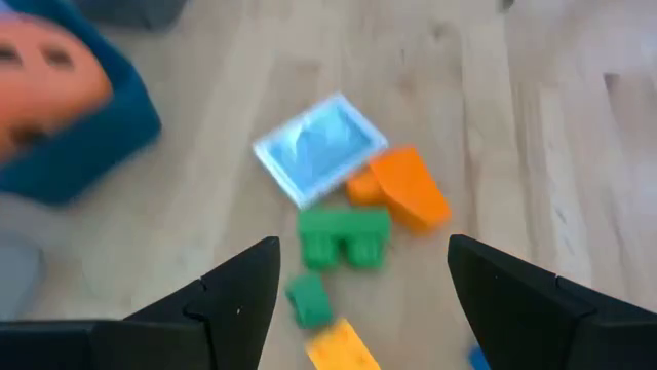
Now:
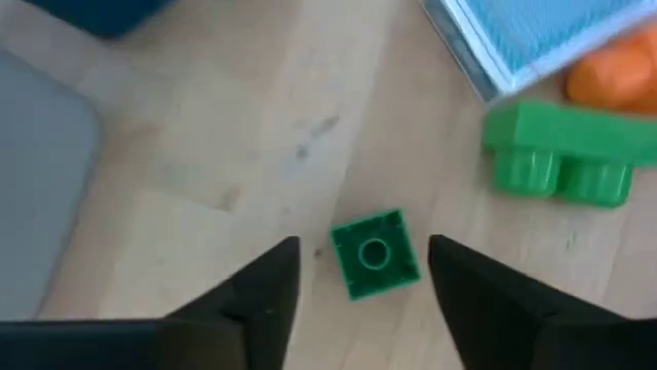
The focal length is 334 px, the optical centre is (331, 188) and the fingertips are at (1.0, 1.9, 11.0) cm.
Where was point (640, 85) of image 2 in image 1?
[375, 191]
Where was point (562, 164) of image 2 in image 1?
[339, 243]
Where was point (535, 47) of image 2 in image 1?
[315, 178]
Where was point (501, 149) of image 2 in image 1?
[303, 238]
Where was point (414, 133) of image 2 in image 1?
[255, 236]
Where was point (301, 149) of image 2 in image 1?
[181, 256]
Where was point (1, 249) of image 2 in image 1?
out of view
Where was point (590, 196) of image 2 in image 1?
[362, 261]
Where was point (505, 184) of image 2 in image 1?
[308, 258]
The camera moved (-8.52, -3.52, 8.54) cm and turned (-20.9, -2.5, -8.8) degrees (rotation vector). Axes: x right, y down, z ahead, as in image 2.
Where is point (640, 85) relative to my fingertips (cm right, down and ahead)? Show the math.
Match in image 1: (375, 191)
Lens distortion: small
Corrected for the turn = (375, 191) rotated by (20.9, 2.5, 8.8) degrees = (402, 73)
Shift in x = 402 - 640 = -238 px
Pixels from centre = 402 - 331 = 71 px
Depth = (focal length * move right - pixels from centre * move ahead) / shift = (334 * (-8.52) - 71 * 8.54) / (-238) = (-2845.68 - 606.34) / (-238) = -3452.02 / (-238) = 14.5 cm
Right of the camera ≈ 13.6 cm
Down from the camera ≈ -4.5 cm
From the fingertips = (right, down, depth) - fingertips = (13.6, -4.5, 14.5) - (1.0, 1.9, 11.0) = (12.6, -6.4, 3.5) cm
Would the fingertips close on that exact spot? no
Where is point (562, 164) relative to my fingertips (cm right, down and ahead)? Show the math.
Match in image 1: (339, 243)
Lens distortion: small
Corrected for the turn = (339, 243) rotated by (20.9, 2.5, 8.8) degrees = (355, 122)
Shift in x = 355 - 562 = -207 px
Pixels from centre = 355 - 331 = 24 px
Depth = (focal length * move right - pixels from centre * move ahead) / shift = (334 * (-8.52) - 24 * 8.54) / (-207) = (-2845.68 - 204.96) / (-207) = -3050.64 / (-207) = 14.7 cm
Right of the camera ≈ 10.3 cm
Down from the camera ≈ -1.0 cm
From the fingertips = (right, down, depth) - fingertips = (10.3, -1.0, 14.7) - (1.0, 1.9, 11.0) = (9.3, -2.9, 3.7) cm
Would the fingertips close on that exact spot? no
